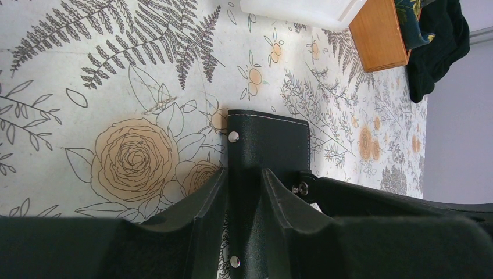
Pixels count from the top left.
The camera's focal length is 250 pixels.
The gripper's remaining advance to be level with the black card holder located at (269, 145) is 21 mm.
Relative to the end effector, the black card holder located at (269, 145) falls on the right.
